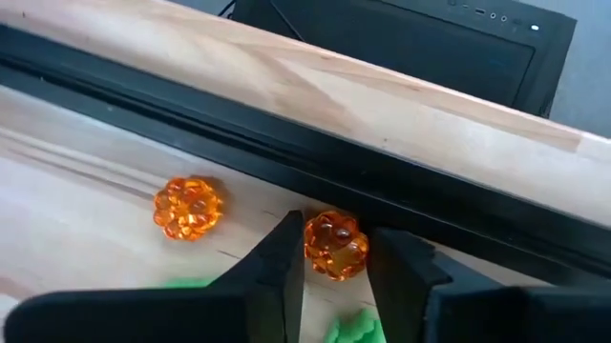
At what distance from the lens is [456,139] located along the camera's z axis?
90 mm

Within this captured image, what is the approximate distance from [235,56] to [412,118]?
2.26 inches

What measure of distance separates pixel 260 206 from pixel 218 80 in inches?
1.77

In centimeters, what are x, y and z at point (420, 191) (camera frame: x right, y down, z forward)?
(3.3, 0.6, 9.3)

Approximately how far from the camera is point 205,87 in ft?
0.33

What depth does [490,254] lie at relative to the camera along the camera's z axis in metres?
0.10

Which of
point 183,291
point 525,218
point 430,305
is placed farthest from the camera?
point 525,218

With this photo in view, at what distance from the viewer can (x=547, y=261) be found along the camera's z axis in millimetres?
92

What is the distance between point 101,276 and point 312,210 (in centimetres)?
9.1

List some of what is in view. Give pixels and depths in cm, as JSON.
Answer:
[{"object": "bumpy orange bead", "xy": [189, 207], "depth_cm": 10.9}, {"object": "orange pumpkin", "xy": [336, 244], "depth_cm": 9.9}]

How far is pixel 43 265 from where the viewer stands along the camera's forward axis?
12.5 cm

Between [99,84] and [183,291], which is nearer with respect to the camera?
[183,291]

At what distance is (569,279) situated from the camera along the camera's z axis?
9.3 centimetres

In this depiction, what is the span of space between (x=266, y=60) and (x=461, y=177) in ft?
0.23

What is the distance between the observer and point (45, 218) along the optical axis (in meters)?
0.12

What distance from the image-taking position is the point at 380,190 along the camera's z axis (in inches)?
3.79

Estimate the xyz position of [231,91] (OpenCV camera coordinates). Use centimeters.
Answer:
(-2.5, -2.5, 9.8)
